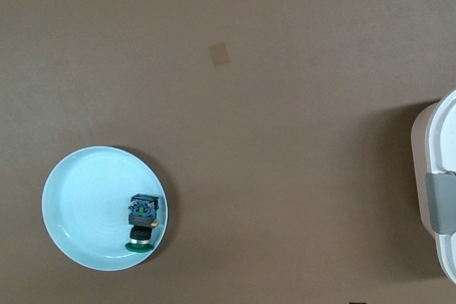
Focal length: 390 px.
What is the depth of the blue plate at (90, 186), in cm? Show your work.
True size ≈ 18.3 cm
Edges: (104, 146), (104, 270)
Apparent size = 270 - 146 = 124 px
Distance from the camera = focal length · true size / apparent size = 390 · 18.3 / 124 = 57.6 cm
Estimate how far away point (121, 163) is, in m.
0.56
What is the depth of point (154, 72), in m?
0.55
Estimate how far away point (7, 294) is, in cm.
60.5
